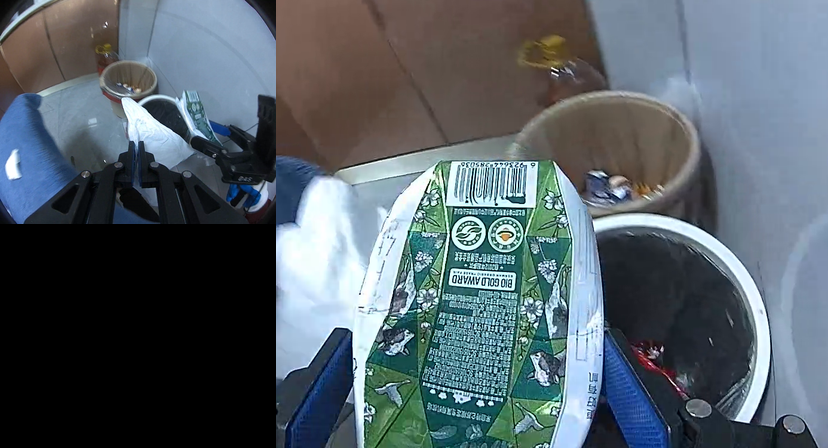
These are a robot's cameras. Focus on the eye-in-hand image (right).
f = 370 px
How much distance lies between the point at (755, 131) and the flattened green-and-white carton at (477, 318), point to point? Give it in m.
Approximately 0.301 m
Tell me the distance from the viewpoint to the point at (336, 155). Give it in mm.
Approximately 1001 mm
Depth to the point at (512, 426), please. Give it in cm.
Approximately 8.6 cm
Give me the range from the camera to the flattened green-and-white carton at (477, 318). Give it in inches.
Approximately 4.0 in
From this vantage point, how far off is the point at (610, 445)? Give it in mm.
Approximately 292 mm
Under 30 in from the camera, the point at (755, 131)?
Yes
